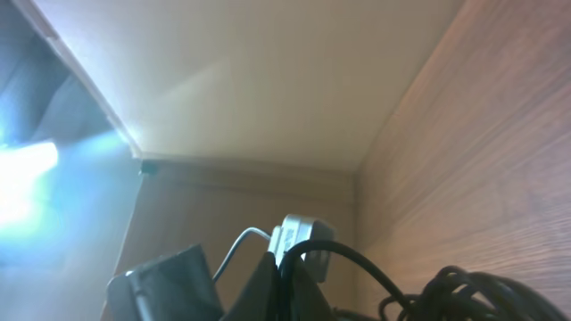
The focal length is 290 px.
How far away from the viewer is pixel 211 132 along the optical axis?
0.869 meters

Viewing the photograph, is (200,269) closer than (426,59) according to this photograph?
Yes

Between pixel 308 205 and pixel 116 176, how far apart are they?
0.710m

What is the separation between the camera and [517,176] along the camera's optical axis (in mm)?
302

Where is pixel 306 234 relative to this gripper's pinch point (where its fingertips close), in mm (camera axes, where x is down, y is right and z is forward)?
(16, 16, 102)

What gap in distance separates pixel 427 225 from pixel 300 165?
551mm

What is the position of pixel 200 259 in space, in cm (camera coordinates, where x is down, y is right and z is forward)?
(7.6, -6.2, 21.9)

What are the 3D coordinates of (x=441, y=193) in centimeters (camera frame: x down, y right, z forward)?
(5.3, 24.6, 44.6)

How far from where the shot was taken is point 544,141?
27.5 centimetres

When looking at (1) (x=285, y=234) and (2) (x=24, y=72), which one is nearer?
(1) (x=285, y=234)

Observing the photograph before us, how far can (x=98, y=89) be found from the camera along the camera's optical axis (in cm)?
73.8

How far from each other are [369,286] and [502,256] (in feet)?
1.544

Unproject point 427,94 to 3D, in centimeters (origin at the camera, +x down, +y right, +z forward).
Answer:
(-11.8, 26.5, 52.5)

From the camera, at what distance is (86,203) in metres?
1.208

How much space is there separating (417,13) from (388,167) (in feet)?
1.114

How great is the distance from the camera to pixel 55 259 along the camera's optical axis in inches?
44.64

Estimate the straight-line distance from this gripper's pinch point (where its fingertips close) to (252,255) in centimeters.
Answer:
82.3

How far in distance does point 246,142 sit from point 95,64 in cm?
43.3

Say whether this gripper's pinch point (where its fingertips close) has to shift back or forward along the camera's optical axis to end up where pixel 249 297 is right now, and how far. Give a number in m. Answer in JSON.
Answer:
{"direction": "back", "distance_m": 0.032}

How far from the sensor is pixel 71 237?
45.59 inches

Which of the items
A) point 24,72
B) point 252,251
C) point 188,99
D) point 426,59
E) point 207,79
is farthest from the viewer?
point 24,72

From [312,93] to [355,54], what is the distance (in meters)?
0.140

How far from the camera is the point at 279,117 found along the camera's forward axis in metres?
0.763

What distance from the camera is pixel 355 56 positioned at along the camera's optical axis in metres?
0.561

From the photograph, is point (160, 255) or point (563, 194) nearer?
point (563, 194)

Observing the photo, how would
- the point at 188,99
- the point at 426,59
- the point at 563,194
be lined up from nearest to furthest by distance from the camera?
the point at 563,194, the point at 426,59, the point at 188,99

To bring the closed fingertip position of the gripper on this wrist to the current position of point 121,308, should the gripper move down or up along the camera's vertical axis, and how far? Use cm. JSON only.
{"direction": "down", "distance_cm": 7.1}
